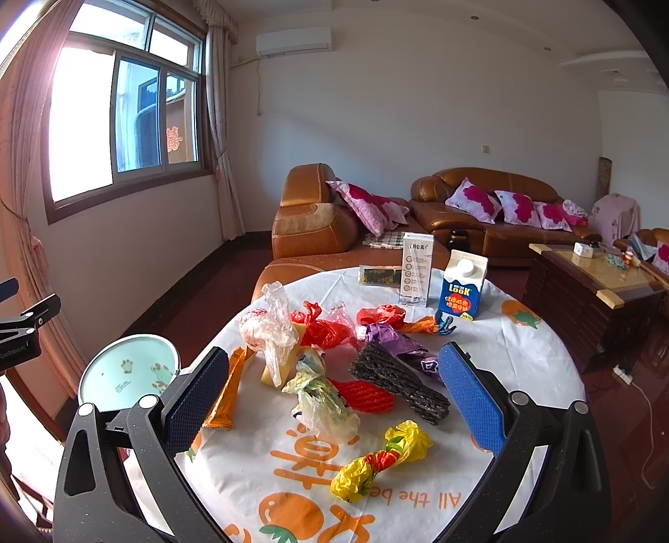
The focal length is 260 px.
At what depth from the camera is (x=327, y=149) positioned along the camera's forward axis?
250.0 centimetres

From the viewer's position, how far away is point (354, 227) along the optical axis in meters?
1.506

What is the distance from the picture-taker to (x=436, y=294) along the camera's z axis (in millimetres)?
501

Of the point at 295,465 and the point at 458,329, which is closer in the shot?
the point at 295,465

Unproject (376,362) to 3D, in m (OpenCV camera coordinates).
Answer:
(0.049, 0.094, 0.262)

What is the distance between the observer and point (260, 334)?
0.280 m

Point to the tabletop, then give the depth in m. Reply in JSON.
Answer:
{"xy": [522, 346], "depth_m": 0.323}

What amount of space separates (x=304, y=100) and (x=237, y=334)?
270.1cm

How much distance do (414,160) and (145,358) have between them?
2.832 metres

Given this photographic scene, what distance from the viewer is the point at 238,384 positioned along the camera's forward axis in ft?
0.969

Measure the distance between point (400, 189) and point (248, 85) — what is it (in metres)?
2.087

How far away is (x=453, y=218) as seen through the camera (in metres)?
1.818

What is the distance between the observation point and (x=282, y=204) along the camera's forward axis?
1.509 meters

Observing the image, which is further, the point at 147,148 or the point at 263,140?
the point at 263,140

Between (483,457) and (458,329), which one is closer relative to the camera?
(483,457)

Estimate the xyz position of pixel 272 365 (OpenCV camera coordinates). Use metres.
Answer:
(-0.066, 0.103, 0.274)

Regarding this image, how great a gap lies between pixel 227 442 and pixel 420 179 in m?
2.781

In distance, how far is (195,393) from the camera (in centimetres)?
7.5
